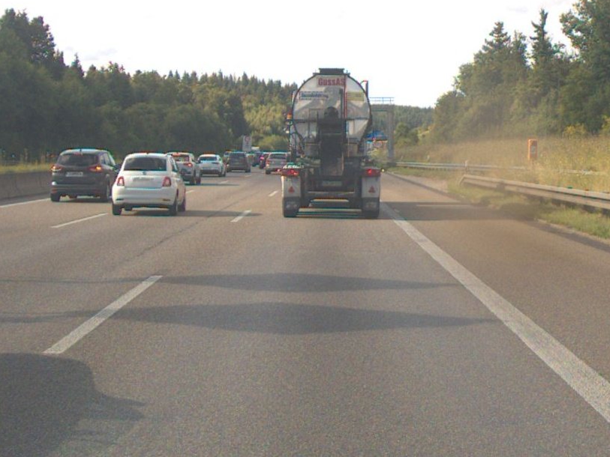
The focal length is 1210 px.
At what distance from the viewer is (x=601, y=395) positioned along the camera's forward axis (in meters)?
7.82

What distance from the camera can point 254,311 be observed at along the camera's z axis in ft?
39.6

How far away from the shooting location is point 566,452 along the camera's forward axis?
6.38 meters

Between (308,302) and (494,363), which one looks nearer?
(494,363)

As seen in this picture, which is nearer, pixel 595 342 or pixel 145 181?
pixel 595 342

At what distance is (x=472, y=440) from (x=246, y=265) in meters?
10.5

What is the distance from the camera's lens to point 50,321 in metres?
11.4

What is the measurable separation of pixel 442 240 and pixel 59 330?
12138mm

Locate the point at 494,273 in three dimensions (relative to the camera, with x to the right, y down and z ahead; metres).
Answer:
(2.49, 0.56, 15.88)

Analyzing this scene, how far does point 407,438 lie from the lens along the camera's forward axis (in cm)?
664

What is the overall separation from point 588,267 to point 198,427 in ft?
35.9

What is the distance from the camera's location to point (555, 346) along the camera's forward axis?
981 centimetres

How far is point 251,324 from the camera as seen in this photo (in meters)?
11.2

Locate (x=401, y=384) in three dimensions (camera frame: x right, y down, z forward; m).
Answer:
(0.64, 0.98, 8.03)

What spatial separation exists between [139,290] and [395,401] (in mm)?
6654

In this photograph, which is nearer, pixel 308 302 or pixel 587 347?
pixel 587 347

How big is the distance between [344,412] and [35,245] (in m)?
14.0

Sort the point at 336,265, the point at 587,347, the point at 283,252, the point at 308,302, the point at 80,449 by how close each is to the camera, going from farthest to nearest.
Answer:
the point at 283,252 > the point at 336,265 > the point at 308,302 > the point at 587,347 > the point at 80,449

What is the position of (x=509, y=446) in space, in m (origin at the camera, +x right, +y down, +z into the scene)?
(1.09, 1.10, 6.48)

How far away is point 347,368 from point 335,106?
21.6 metres

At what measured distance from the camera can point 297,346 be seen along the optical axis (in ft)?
32.1

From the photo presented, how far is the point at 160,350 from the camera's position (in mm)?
9684

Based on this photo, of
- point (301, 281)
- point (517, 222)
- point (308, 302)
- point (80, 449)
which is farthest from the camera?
point (517, 222)
